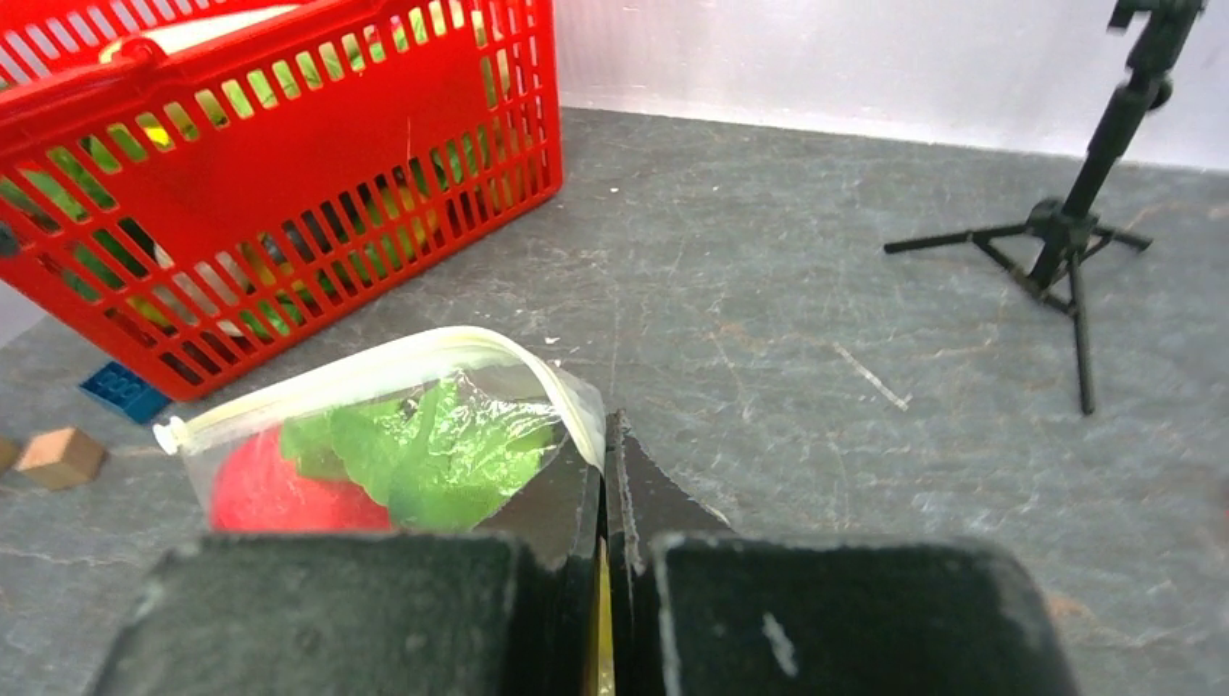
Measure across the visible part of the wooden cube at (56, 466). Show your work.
Physical span ≈ 4.4 cm
Opposite edges: (43, 486), (80, 431)
Span in pixels = √((80 − 43)² + (486 − 431)²) = 66 px
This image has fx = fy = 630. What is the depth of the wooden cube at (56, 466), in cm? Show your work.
Depth = focal length × physical span / span in pixels = 630 × 4.4 / 66 = 42.0 cm
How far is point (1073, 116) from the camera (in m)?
0.558
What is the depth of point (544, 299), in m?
0.517
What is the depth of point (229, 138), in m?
0.388
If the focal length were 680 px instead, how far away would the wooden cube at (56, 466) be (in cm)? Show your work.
Depth = focal length × physical span / span in pixels = 680 × 4.4 / 66 = 45.3 cm
